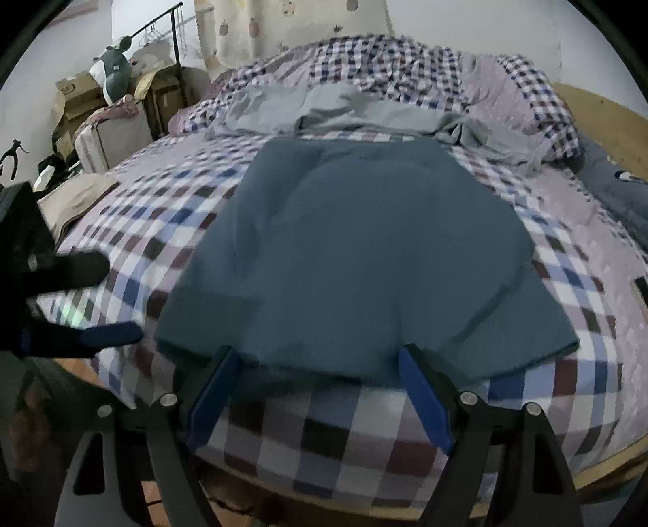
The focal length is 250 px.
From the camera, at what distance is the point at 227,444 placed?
126mm

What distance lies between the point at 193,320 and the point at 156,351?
2.19 inches

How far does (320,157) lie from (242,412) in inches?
9.89

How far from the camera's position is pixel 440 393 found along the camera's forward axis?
2.91 inches

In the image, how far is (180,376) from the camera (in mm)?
143

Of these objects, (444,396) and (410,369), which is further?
(410,369)

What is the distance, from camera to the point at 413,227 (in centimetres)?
17.0

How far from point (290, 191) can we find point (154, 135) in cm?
156.6

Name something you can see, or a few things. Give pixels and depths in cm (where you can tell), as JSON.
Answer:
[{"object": "blue-grey garment", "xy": [356, 251], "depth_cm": 16.0}, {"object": "checked bedsheet", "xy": [324, 442], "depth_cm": 11.2}, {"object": "curtain", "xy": [284, 28]}, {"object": "clothes rail", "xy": [175, 34]}, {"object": "bed", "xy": [404, 446], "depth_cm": 10.2}, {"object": "checked quilt", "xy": [404, 65]}]

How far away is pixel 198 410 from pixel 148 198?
34.1cm

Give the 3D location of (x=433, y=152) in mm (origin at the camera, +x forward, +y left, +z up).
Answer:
(275, -152, 172)

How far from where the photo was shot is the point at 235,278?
0.160m

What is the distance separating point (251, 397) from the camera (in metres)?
0.127

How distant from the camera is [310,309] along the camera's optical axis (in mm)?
139

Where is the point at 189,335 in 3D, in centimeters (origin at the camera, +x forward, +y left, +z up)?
(13.3, 7.8, -3.2)

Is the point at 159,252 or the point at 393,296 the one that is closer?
the point at 393,296

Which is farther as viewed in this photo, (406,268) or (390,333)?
(406,268)

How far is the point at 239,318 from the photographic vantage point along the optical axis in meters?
0.140
